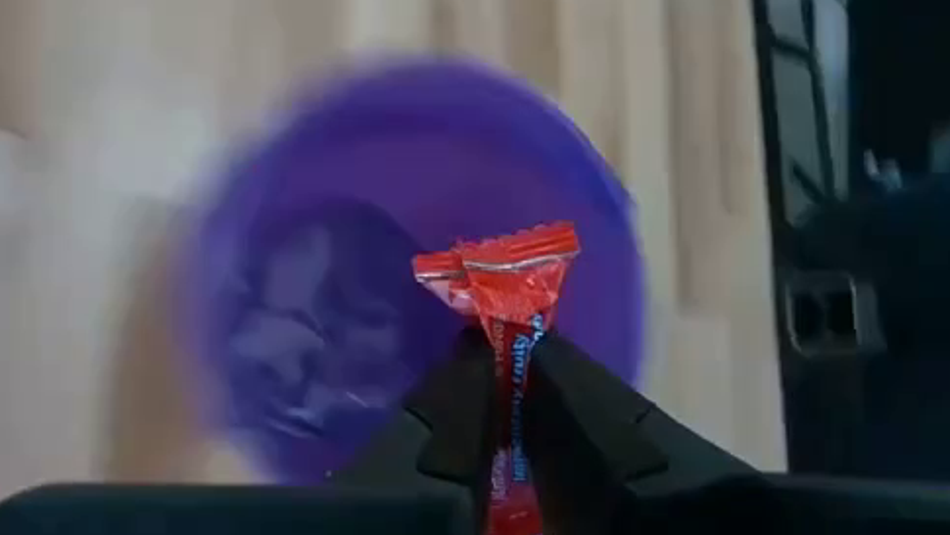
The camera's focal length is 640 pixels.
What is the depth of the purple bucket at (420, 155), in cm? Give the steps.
Actual span ≈ 17.8 cm
Edge pixels: (184, 323), (620, 186)
Apparent span = √((620 − 184)² + (323 − 186)²) = 457 px
Distance from the camera = focal length × actual span ÷ apparent span = 640 × 17.8 ÷ 457 = 24.9 cm
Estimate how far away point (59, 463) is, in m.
0.23
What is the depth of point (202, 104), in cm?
27.2
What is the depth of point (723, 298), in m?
0.41
